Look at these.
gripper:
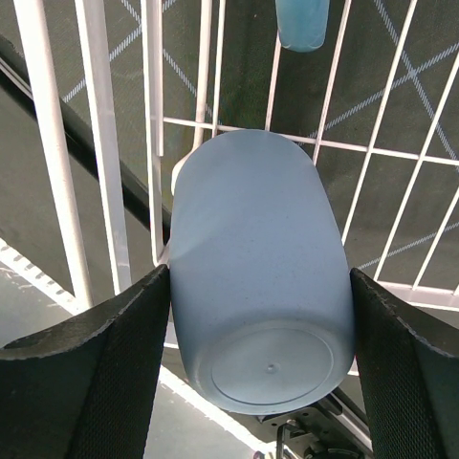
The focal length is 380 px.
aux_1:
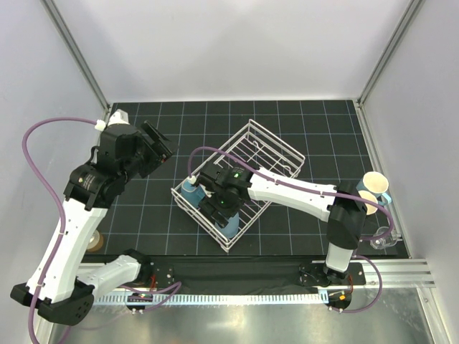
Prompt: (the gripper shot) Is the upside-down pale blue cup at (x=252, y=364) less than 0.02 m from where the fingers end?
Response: No

